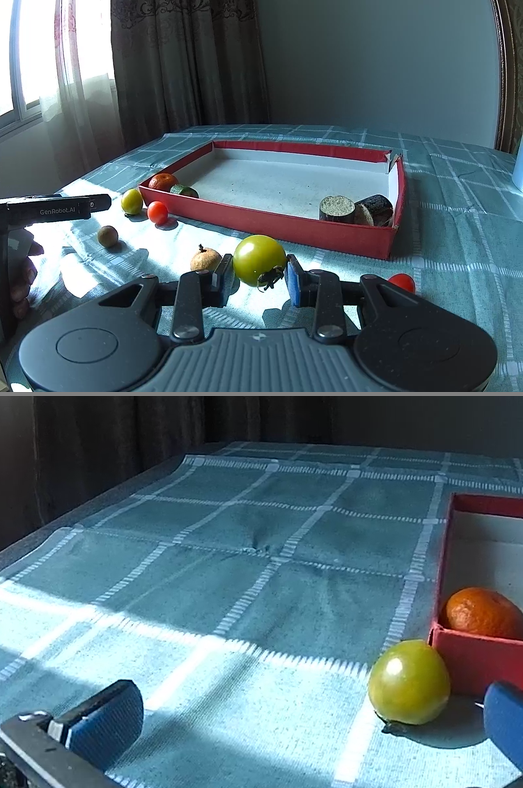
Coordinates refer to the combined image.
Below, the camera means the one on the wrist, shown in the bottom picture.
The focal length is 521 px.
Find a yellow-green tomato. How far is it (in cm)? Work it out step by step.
Location: (409, 682)
Opposite edges: (409, 639), (409, 725)
Apparent span = 725 - 639 = 86 px
Real span: about 3.5 cm
Depth = focal length * real span / apparent span = 521 * 3.5 / 86 = 21.2 cm
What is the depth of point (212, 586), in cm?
32.1
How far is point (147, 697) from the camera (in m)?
0.22
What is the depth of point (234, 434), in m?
1.02
